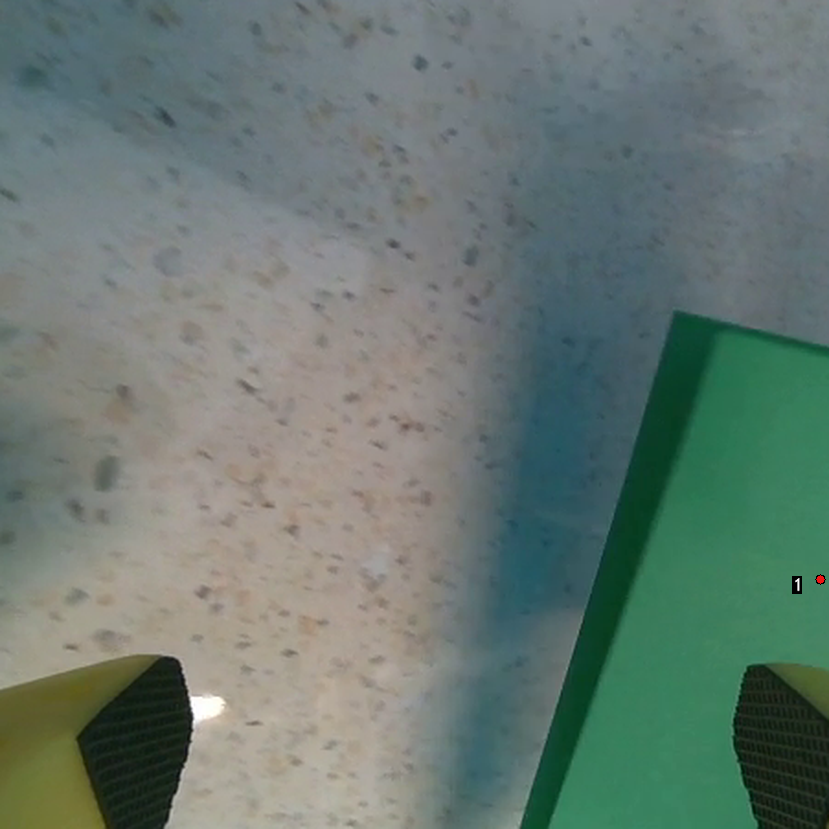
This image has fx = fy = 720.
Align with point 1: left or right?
Right.
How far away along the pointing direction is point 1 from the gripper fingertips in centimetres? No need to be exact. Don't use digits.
Four centimetres.
